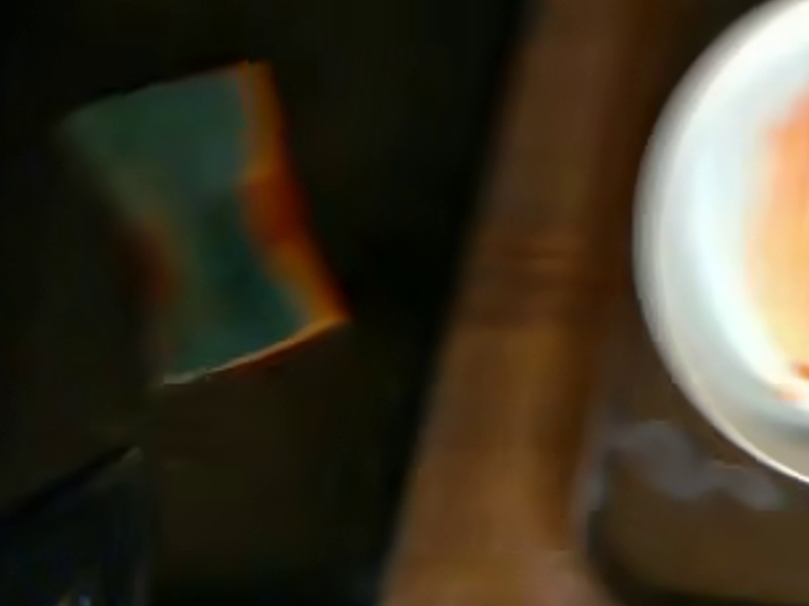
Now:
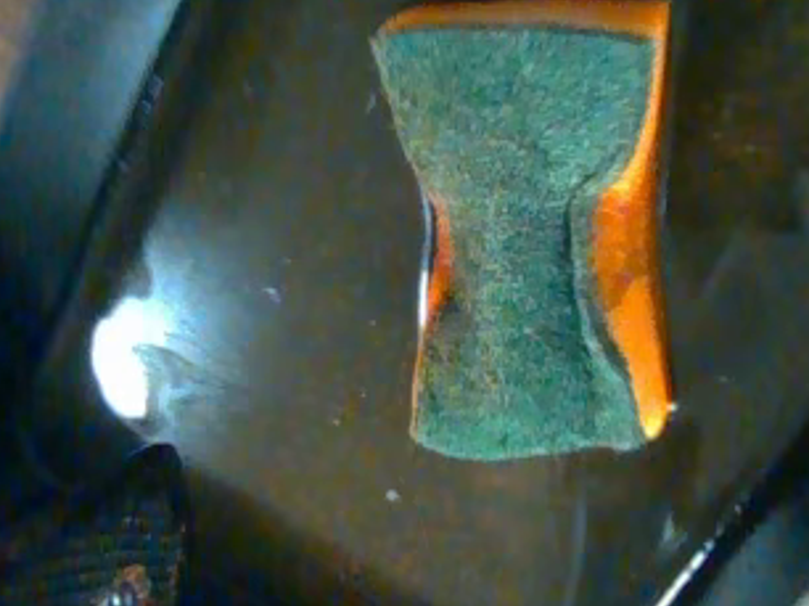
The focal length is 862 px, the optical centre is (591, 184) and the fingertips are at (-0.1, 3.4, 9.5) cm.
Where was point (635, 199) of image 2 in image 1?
[277, 177]
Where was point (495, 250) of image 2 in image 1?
[183, 233]
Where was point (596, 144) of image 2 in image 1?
[233, 149]
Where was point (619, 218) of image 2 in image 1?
[266, 192]
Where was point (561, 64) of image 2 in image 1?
[198, 110]
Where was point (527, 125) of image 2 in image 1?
[184, 149]
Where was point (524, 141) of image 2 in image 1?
[185, 159]
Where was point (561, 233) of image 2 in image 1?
[226, 211]
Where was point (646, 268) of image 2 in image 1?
[296, 219]
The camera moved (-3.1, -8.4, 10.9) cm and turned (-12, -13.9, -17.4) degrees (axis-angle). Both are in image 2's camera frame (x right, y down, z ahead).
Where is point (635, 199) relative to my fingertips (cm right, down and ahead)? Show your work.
Same point in image 1: (277, 177)
Lens distortion: small
With the camera's turn undone = (277, 177) rotated by (12, 13.9, 17.4) degrees = (533, -61)
Parallax in y = -61 − 199 = -260 px
Pixels from centre = -61 − 184 = -245 px
Depth = (focal length × move down − pixels from centre × move ahead) ÷ parallax = (862 × (-8.4) − (-245) × 10.9) ÷ (-260) = (-7240.8 − (-2670.5)) ÷ (-260) = -4570.3 ÷ (-260) = 17.6 cm
Right of the camera = (x − centre x) × depth ÷ focal length = (635 − 591) × 17.6 ÷ 862 = 0.9 cm
Down from the camera = (y − centre y) × depth ÷ focal length = (199 − 184) × 17.6 ÷ 862 = 0.3 cm
Offset = (right, down, depth) − fingertips = (0.9, 0.3, 17.6) − (-0.1, 3.4, 9.5) = (1.0, -3.1, 8.1) cm
Between the fingers? no
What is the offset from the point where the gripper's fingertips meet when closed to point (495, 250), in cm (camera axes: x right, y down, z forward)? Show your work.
Same point in image 1: (183, 233)
Lens distortion: small
With the camera's turn undone = (183, 233) rotated by (12, 13.9, 17.4) degrees = (439, -31)
Parallax in y = -31 − 250 = -281 px
Pixels from centre = -31 − 184 = -215 px
Depth = (focal length × move down − pixels from centre × move ahead) ÷ parallax = (862 × (-8.4) − (-215) × 10.9) ÷ (-281) = (-7240.8 − (-2343.5)) ÷ (-281) = -4897.3 ÷ (-281) = 17.4 cm
Right of the camera = (x − centre x) × depth ÷ focal length = (495 − 591) × 17.4 ÷ 862 = -1.9 cm
Down from the camera = (y − centre y) × depth ÷ focal length = (250 − 184) × 17.4 ÷ 862 = 1.3 cm
Offset = (right, down, depth) − fingertips = (-1.9, 1.3, 17.4) − (-0.1, 3.4, 9.5) = (-1.8, -2.1, 7.9) cm
Between the fingers? no
